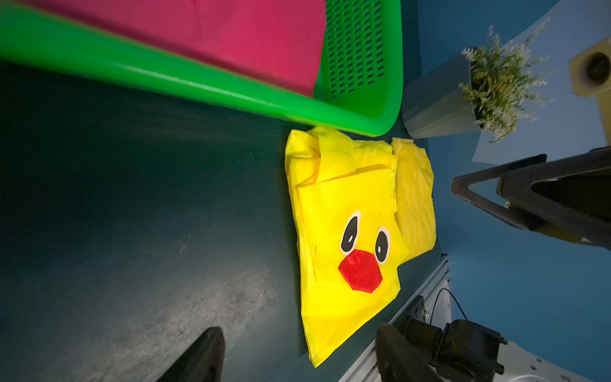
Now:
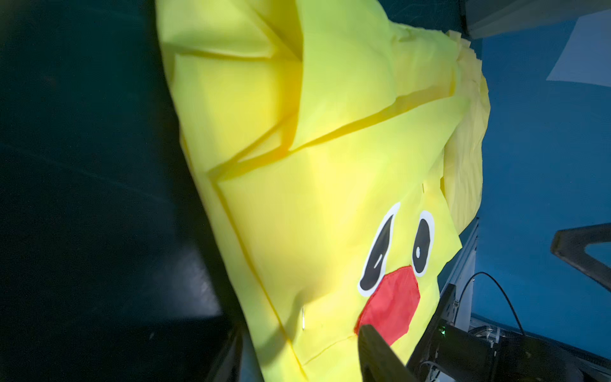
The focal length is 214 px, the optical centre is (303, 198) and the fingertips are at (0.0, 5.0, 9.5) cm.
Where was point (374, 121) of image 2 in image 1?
[345, 176]
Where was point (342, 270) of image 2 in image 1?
[330, 233]
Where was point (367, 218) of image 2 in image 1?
[342, 212]
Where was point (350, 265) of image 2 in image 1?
[334, 233]
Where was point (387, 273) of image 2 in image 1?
[356, 249]
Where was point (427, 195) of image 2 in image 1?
[384, 218]
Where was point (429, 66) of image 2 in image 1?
[373, 156]
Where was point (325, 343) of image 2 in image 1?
[324, 266]
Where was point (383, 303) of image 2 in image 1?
[354, 263]
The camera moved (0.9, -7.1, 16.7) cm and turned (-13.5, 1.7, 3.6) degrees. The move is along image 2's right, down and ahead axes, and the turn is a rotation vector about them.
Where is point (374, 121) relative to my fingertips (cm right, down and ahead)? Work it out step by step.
Same point in image 1: (345, 176)
Lens distortion: small
Corrected for the turn = (345, 176) rotated by (13.5, -1.7, -3.6) degrees = (337, 120)
Shift in x = 337 − 374 = -37 px
Pixels from centre = 337 − 303 = 34 px
Depth = (focal length × move right − pixels from centre × move ahead) / shift = (214 × 0.9 − 34 × 16.7) / (-37) = (192.6 − 567.8) / (-37) = -375.2 / (-37) = 10.1 cm
Right of the camera ≈ 3.4 cm
Down from the camera ≈ -3.4 cm
From the fingertips = (right, down, depth) − fingertips = (3.4, -3.4, 10.1) − (0.0, 5.0, 9.5) = (3.4, -8.4, 0.6) cm
Between the fingers? no
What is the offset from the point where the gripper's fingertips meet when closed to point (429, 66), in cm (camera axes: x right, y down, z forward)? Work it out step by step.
Same point in image 1: (373, 156)
Lens distortion: small
Corrected for the turn = (373, 156) rotated by (13.5, -1.7, -3.6) degrees = (367, 96)
Shift in x = 367 − 429 = -62 px
Pixels from centre = 367 − 303 = 64 px
Depth = (focal length × move right − pixels from centre × move ahead) / shift = (214 × 0.9 − 64 × 16.7) / (-62) = (192.6 − 1068.8) / (-62) = -876.2 / (-62) = 14.1 cm
Right of the camera ≈ 8.3 cm
Down from the camera ≈ -8.2 cm
From the fingertips = (right, down, depth) − fingertips = (8.3, -8.2, 14.1) − (0.0, 5.0, 9.5) = (8.3, -13.2, 4.6) cm
Between the fingers? no
